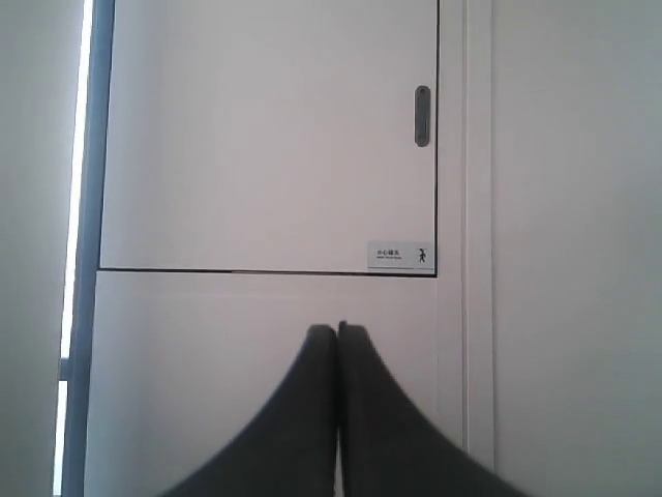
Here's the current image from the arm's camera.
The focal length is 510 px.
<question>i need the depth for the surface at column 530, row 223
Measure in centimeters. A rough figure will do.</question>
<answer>115 cm</answer>
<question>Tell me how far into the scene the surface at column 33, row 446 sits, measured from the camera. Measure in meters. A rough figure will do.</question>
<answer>1.10 m</answer>
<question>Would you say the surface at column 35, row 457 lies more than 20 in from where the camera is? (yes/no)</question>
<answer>yes</answer>
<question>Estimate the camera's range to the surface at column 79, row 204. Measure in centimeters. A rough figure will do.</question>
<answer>112 cm</answer>
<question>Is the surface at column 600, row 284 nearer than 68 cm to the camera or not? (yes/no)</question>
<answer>no</answer>
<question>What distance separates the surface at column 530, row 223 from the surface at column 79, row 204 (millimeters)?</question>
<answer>996 mm</answer>
